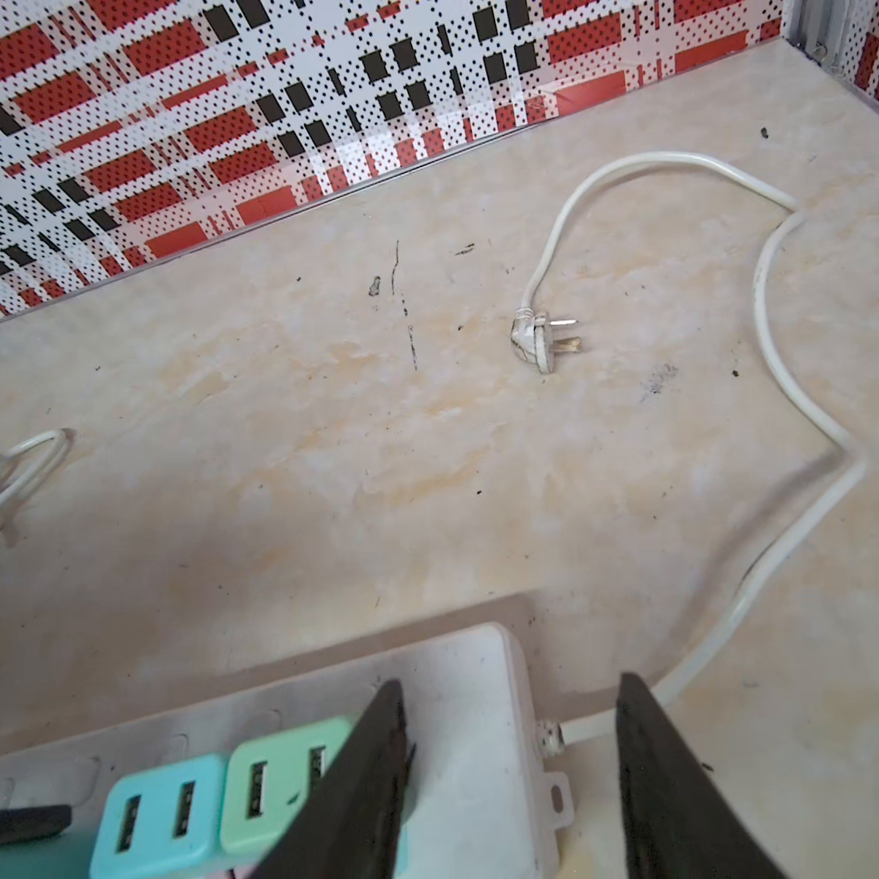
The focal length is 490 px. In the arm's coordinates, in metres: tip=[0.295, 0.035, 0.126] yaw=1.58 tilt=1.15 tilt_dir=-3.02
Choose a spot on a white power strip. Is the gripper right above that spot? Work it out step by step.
White power strip: pixel (482, 822)
Spot straight below the gripper: (580, 780)
Error right in the image: about -0.029 m
Error up in the image: about -0.013 m
Image right, in the arm's axes = (cos(yaw), sin(yaw)) = (cos(1.58), sin(1.58)) = (-0.009, 1.000)
Image up, in the arm's axes = (-sin(yaw), cos(yaw)) = (-1.000, -0.009)
Move = error right * image right + error up * image up = -0.029 * (-0.009, 1.000) + (-0.013) * (-1.000, -0.009) = (0.013, -0.029) m
Target = tip + move = (0.295, 0.035) + (0.013, -0.029) = (0.308, 0.006) m
Distance to move = sqrt(0.013^2 + (-0.029)^2) = 0.032 m
Lined up (within 0.02 m)? 0.032 >= 0.02, so no
